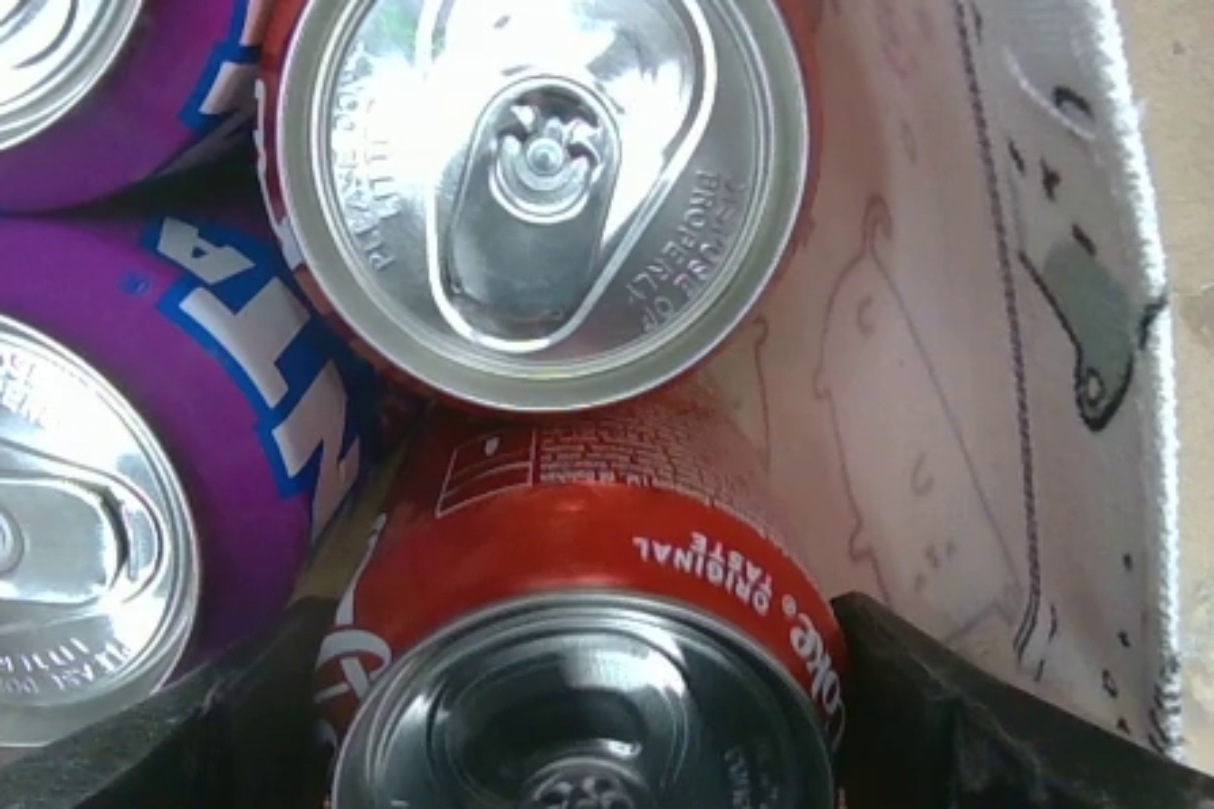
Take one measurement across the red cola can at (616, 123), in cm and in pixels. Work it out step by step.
Physical size ≈ 5.6 cm
Opposite edges: (262, 123), (810, 123)
Size in pixels = 810 - 262 = 548 px
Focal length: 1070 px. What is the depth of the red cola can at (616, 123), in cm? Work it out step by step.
Depth = focal length * physical size / size in pixels = 1070 * 5.6 / 548 = 10.9 cm
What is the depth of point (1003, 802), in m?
0.086
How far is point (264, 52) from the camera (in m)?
0.111
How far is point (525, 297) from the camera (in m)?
0.114
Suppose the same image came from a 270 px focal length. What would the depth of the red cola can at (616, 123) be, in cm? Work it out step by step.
Depth = focal length * physical size / size in pixels = 270 * 5.6 / 548 = 2.8 cm
